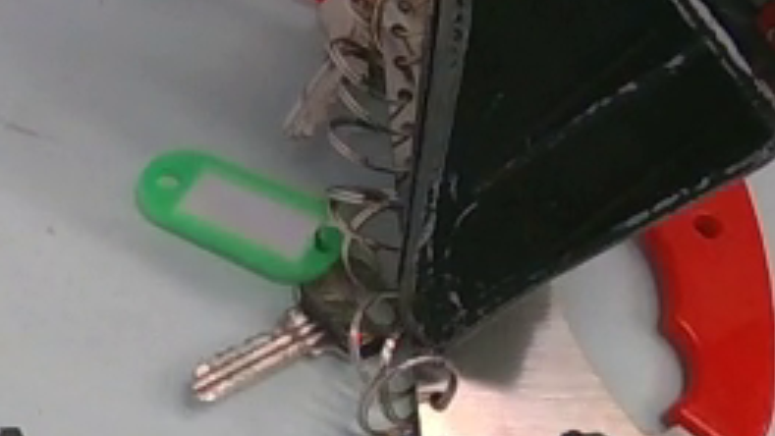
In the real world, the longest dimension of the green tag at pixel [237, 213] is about 50 millimetres.
